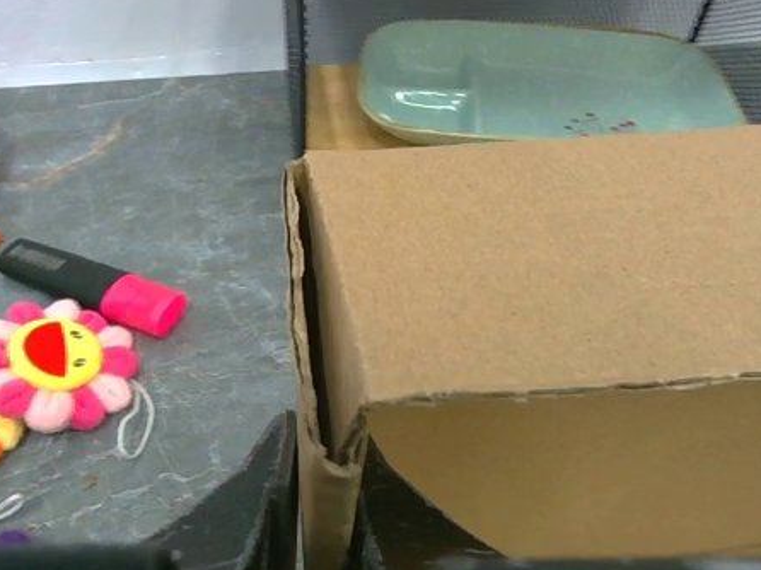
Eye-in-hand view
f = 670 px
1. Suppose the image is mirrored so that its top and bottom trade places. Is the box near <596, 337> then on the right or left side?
right
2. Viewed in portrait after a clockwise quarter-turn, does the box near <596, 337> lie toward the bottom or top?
bottom
